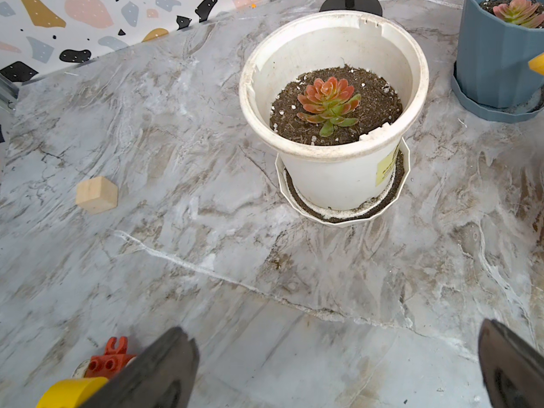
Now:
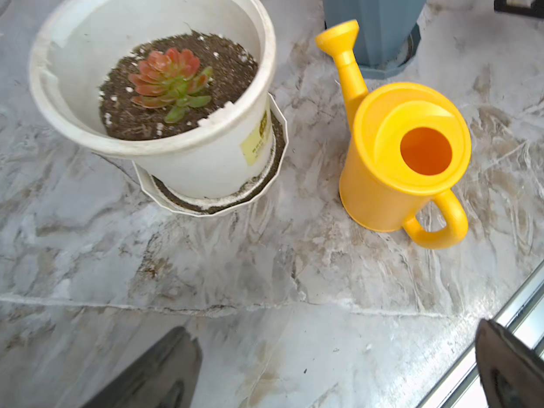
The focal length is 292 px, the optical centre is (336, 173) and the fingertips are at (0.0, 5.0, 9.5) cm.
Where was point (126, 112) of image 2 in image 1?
[289, 124]
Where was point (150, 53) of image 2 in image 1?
[315, 79]
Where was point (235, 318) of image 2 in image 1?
[342, 325]
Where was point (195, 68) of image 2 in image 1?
[350, 94]
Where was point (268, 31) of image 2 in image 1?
[423, 66]
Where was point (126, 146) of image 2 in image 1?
[302, 148]
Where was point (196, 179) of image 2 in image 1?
[331, 188]
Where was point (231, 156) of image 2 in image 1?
[367, 173]
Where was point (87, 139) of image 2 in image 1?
[274, 138]
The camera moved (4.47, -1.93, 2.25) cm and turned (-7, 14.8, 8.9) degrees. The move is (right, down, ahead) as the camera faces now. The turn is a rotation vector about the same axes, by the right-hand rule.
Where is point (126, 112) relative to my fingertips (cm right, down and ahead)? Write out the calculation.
Same point in image 1: (289, 124)
Lens distortion: small
Without the rotation = (289, 124) rotated by (7, -14.8, -8.9) degrees = (193, 96)
Parallax in x = 193 − 126 = 67 px
Pixels from centre = 193 − 336 = -143 px
Depth = (focal length × move right − pixels from centre × move ahead) / parallax = (292 × 4.47 − (-143) × 2.25) / 67 = (1305.24 − (-321.75)) / 67 = 1626.99 / 67 = 24.3 cm
Right of the camera ≈ -17.5 cm
Down from the camera ≈ -4.8 cm
From the fingertips = (right, down, depth) − fingertips = (-17.5, -4.8, 24.3) − (0.0, 5.0, 9.5) = (-17.5, -9.8, 14.8) cm
Would the fingertips close on that exact spot? no
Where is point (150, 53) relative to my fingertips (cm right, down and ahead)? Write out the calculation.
Same point in image 1: (315, 79)
Lens distortion: small
Without the rotation = (315, 79) rotated by (7, -14.8, -8.9) degrees = (214, 42)
Parallax in x = 214 − 150 = 64 px
Pixels from centre = 214 − 336 = -122 px
Depth = (focal length × move right − pixels from centre × move ahead) / parallax = (292 × 4.47 − (-122) × 2.25) / 64 = (1305.24 − (-274.5)) / 64 = 1579.74 / 64 = 24.7 cm
Right of the camera ≈ -15.7 cm
Down from the camera ≈ -9.6 cm
From the fingertips = (right, down, depth) − fingertips = (-15.7, -9.6, 24.7) − (0.0, 5.0, 9.5) = (-15.7, -14.6, 15.2) cm
Would the fingertips close on that exact spot? no
